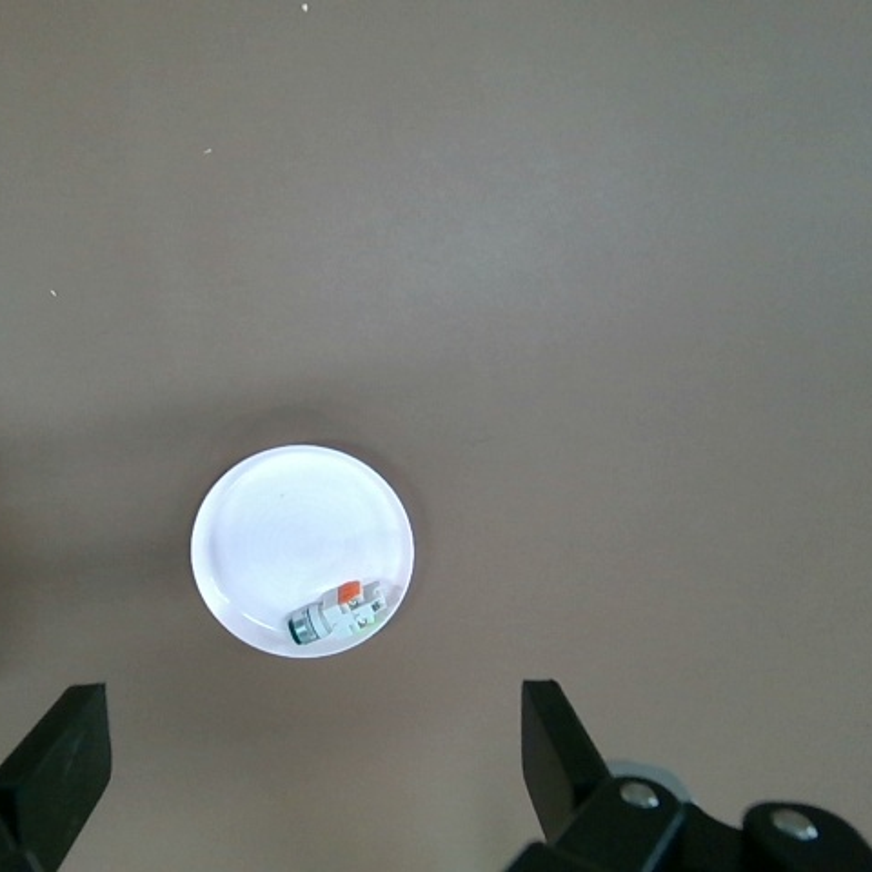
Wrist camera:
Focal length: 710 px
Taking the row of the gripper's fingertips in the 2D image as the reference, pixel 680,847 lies below it.
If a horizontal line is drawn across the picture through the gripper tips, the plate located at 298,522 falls above it.
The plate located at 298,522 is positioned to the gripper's left.
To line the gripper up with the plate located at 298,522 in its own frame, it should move 4cm to the left and 6cm down.
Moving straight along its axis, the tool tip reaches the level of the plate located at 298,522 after 43cm.
